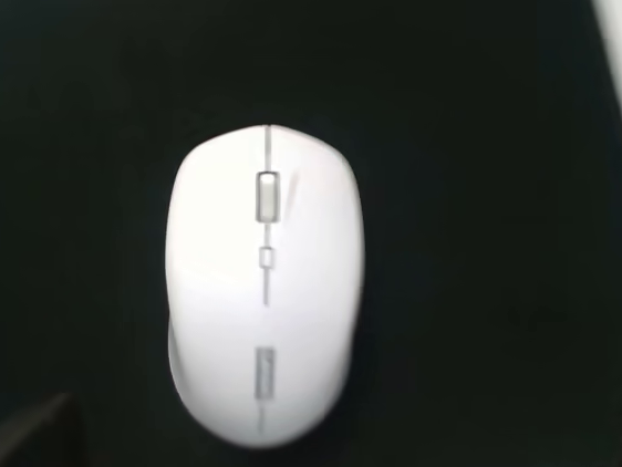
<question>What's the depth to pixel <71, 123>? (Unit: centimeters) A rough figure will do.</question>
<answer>Pixel <71, 123> sits about 22 centimeters away.</answer>
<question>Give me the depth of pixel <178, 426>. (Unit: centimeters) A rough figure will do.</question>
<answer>I'd estimate 24 centimeters.</answer>
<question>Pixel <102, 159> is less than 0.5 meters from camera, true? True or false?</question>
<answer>true</answer>
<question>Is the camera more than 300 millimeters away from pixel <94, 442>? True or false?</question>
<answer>false</answer>
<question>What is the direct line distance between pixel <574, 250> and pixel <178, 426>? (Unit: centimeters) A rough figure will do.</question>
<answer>That's roughly 16 centimeters.</answer>
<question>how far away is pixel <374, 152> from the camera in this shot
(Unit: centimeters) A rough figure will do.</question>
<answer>It's 24 centimeters away.</answer>
